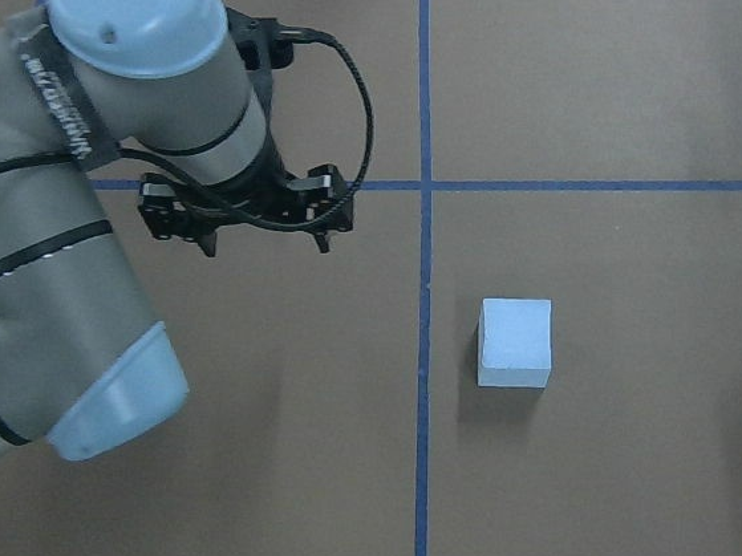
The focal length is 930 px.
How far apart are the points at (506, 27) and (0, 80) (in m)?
0.61
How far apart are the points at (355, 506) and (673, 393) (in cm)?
29.7
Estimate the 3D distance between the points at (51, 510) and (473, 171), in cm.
48.6
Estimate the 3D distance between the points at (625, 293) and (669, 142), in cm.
16.9
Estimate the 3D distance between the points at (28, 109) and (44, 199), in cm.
4.5
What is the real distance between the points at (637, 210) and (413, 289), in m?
0.23
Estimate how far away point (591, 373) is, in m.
0.83
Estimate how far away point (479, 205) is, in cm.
89.2
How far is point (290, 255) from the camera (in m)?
0.87
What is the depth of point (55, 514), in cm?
78.7
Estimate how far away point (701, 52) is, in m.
0.96
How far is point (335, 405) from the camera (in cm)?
82.4
